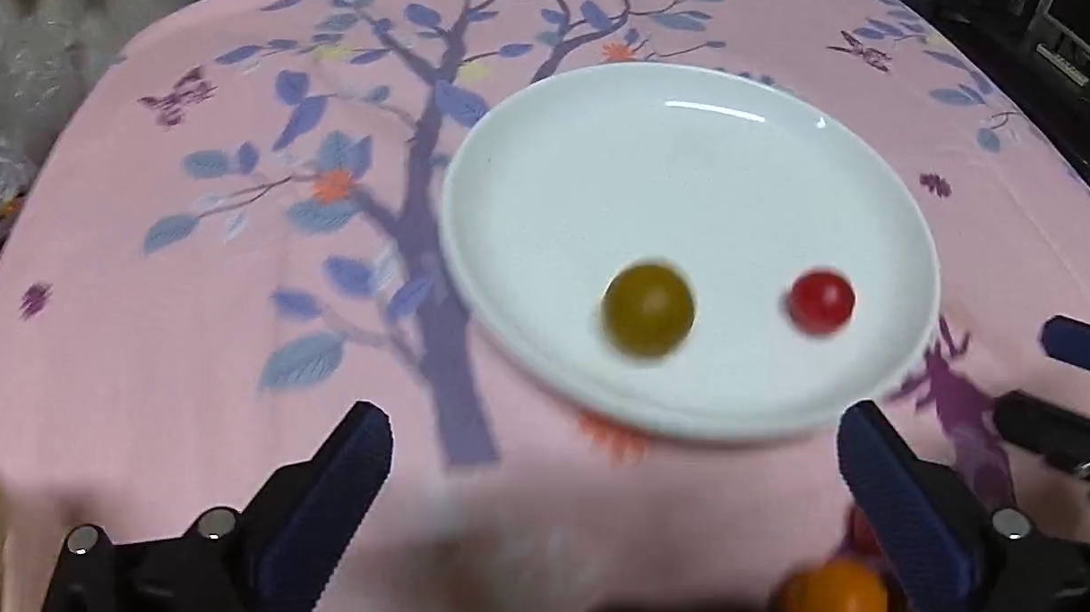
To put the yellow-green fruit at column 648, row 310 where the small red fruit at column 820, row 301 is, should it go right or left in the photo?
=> right
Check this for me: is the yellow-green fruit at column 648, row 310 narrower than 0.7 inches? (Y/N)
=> N
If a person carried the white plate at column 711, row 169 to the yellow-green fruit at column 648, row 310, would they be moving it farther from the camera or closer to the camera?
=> closer
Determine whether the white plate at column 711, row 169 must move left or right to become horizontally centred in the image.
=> left
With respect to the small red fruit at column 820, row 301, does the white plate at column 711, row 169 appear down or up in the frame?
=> up
